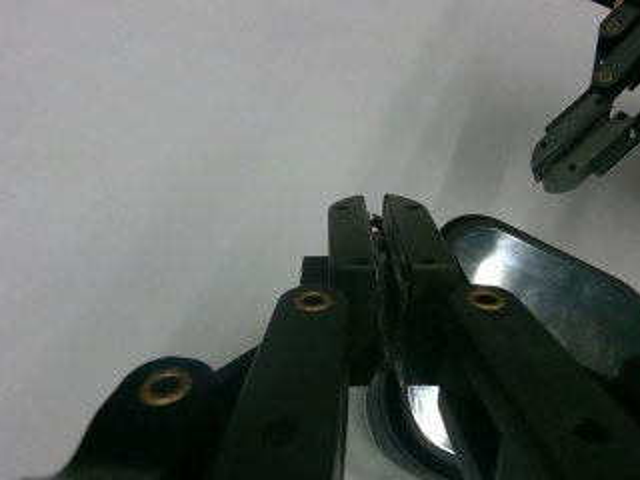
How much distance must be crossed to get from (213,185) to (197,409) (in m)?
0.173

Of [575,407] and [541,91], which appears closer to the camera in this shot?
[575,407]

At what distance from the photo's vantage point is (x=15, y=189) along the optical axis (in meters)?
0.200

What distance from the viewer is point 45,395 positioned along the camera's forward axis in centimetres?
16.4

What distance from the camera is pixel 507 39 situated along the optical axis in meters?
0.323

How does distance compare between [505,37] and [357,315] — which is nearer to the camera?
[357,315]

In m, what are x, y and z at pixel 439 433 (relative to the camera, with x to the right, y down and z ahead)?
(0.029, 0.047, 0.103)

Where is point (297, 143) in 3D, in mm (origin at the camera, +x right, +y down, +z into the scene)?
(-12, -53, 240)

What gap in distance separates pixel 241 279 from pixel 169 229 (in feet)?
0.135

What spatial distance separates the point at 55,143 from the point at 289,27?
15.8cm

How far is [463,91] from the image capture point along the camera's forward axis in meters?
0.286

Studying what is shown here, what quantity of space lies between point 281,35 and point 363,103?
72 mm

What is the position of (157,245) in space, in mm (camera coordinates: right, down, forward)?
(-73, 2, 199)

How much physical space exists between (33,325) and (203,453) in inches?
6.05

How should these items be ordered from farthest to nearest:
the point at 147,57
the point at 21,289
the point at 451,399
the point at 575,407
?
1. the point at 147,57
2. the point at 21,289
3. the point at 451,399
4. the point at 575,407

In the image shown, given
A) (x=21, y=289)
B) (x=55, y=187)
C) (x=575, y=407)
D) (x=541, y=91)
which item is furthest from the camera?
(x=541, y=91)

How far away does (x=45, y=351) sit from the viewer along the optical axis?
171 millimetres

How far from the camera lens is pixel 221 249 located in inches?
8.00

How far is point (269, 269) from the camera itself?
20.3 centimetres

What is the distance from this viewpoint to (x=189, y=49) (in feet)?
0.853

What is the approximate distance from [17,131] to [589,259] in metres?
0.305

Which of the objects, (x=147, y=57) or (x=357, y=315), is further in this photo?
(x=147, y=57)

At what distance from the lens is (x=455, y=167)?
25.2 cm
